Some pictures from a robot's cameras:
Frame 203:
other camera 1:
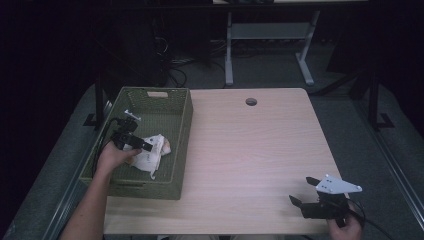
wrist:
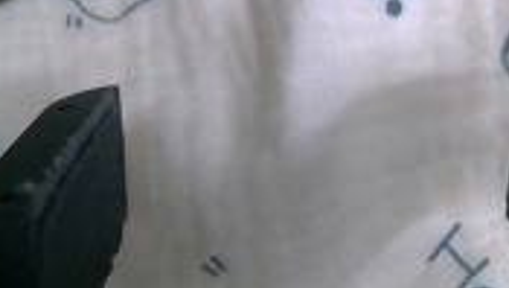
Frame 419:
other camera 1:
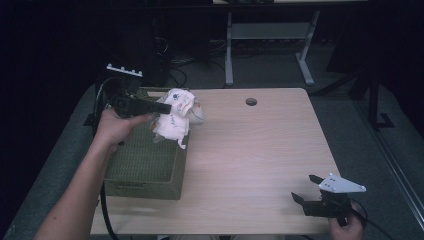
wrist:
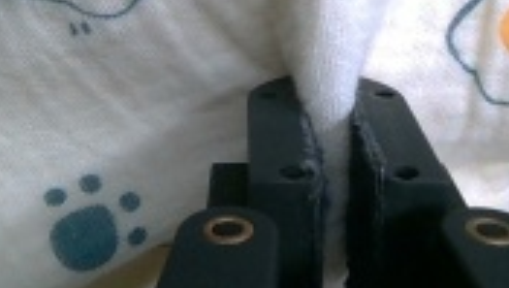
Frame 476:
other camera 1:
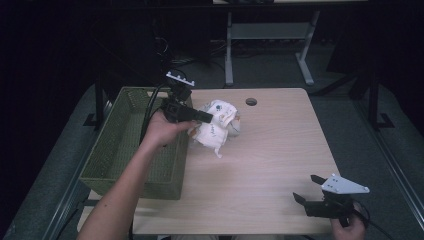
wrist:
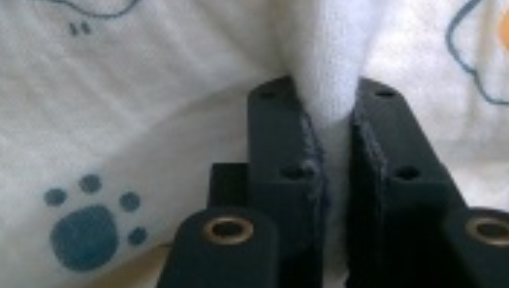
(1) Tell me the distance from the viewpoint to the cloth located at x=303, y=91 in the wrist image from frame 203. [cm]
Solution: 11.4
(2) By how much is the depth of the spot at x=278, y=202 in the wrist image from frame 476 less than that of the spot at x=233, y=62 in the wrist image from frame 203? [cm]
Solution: 3.9
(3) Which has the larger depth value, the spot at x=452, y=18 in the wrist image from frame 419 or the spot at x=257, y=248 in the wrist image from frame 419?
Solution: spot at x=452, y=18 in the wrist image from frame 419
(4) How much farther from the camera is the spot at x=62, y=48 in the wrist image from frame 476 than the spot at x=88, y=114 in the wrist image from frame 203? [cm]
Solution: 2.4
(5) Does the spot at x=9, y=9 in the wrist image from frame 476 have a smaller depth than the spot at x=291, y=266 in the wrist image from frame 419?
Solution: no
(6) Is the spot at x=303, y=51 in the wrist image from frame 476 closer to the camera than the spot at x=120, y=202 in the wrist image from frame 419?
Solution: yes
